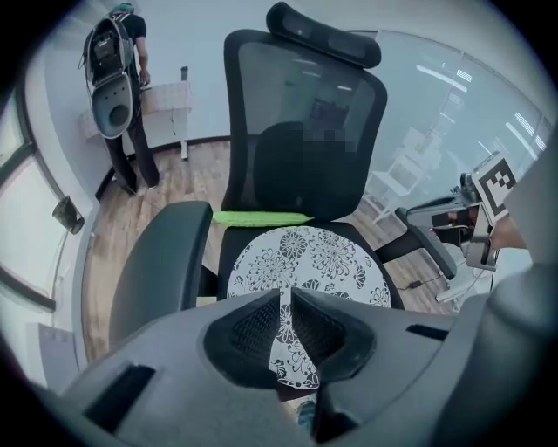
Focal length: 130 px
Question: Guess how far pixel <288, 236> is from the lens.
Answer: The depth is 0.381 meters.

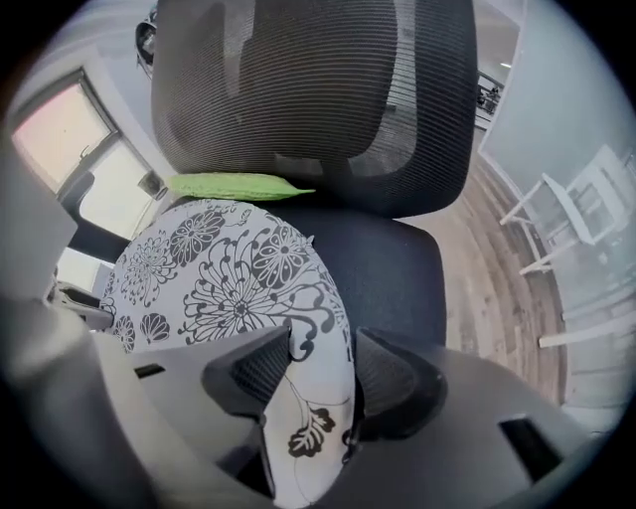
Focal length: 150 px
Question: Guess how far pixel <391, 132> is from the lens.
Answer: The depth is 0.100 meters.

